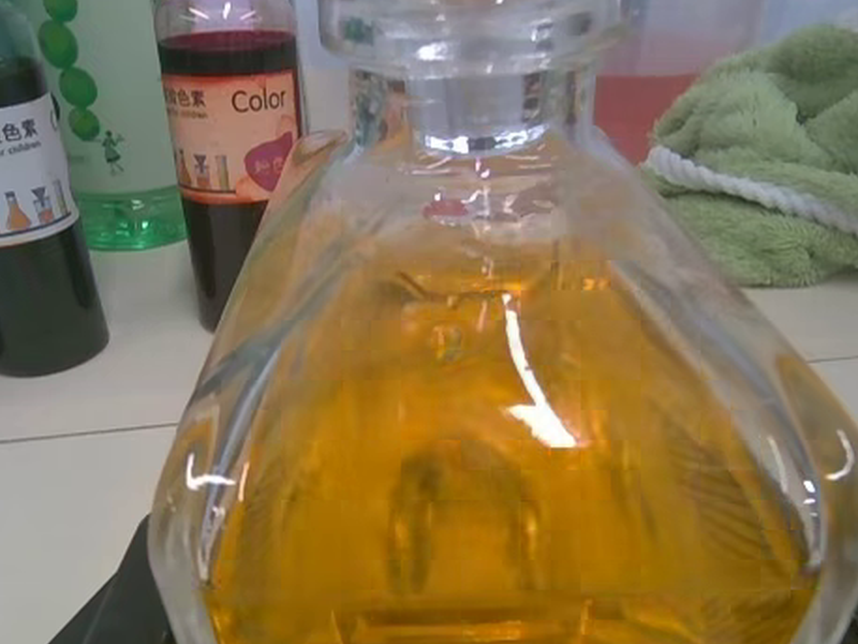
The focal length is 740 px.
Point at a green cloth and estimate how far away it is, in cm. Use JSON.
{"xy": [836, 148], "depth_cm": 26.3}
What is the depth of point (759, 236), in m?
0.26
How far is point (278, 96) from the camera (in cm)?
21.0
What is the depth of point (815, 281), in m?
0.27
